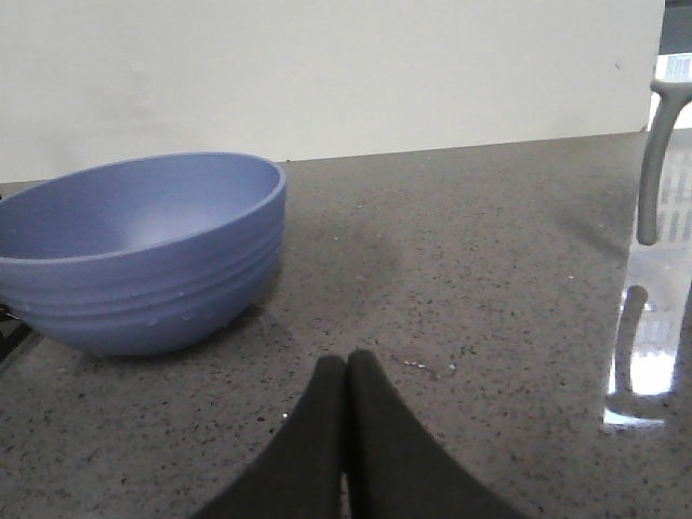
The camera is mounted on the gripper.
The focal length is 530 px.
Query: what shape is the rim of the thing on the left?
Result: the rim is round, though it looks like an oval from this angle.
Query: Depth of pixel column 648, row 446 from the viewer? In inches, please. Round it.
Result: 7
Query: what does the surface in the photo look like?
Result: it's a dark greyish-brown, speckled, shiny countertop.
Query: What depth would a depth sensor at the camera report for the light blue bowl at column 142, row 254? In inches, please. Round it.
Result: 8
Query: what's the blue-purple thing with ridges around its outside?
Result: it's a bowl.
Query: Is it more than 21 inches from the camera to the speckled grey counter at column 487, row 281? (yes/no)
Result: No.
